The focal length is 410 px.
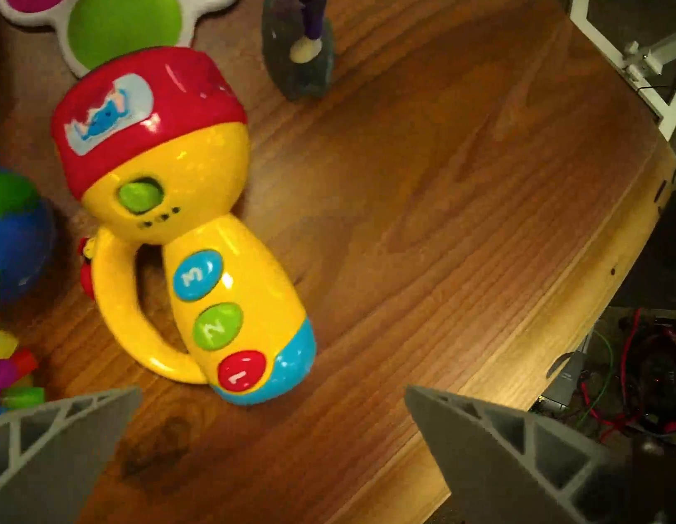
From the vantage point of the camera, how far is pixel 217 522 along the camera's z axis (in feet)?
0.646

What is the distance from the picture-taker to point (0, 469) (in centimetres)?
6.0

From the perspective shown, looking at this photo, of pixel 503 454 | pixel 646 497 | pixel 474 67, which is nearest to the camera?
pixel 646 497

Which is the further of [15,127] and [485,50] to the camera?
[485,50]

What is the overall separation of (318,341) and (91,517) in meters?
0.158

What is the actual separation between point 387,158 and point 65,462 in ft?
0.667

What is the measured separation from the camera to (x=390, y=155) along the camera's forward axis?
8.93 inches

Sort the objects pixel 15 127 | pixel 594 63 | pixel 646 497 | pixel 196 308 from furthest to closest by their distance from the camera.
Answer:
pixel 594 63
pixel 15 127
pixel 196 308
pixel 646 497

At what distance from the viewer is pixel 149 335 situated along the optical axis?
0.177 metres

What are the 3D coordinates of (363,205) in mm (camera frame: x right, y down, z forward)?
(15, -31, 222)

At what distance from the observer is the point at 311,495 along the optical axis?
21.0cm

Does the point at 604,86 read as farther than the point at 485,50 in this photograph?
Yes

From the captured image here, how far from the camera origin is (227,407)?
20.1 centimetres

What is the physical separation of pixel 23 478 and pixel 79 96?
0.120 meters

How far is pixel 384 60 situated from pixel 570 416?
1.207 m

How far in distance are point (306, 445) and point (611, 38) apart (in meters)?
1.588

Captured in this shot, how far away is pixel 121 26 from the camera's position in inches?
7.39

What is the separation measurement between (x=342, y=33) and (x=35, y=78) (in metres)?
0.170

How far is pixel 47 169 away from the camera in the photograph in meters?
0.183

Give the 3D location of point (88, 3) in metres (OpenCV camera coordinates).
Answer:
(-0.128, -0.141, 0.184)

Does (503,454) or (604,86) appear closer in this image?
(503,454)

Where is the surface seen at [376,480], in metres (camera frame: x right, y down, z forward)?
(0.024, 0.121, 0.218)

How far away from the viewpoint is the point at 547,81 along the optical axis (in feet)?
0.833
